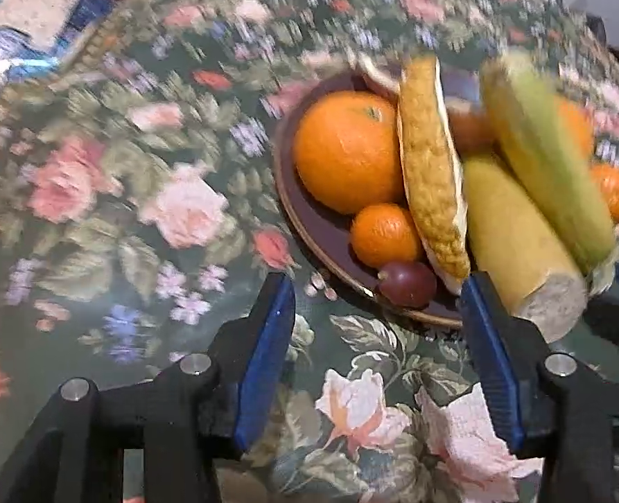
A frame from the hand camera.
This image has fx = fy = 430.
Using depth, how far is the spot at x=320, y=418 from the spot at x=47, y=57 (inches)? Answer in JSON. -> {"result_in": 29.5}
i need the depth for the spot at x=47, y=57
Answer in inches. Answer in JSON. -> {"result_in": 23.3}
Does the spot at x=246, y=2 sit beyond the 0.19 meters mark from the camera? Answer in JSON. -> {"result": true}
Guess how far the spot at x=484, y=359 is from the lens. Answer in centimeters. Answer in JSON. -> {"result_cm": 9.1}
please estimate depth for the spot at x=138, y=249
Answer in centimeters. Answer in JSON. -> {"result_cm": 18.4}
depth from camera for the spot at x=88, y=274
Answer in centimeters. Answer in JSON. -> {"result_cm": 17.2}
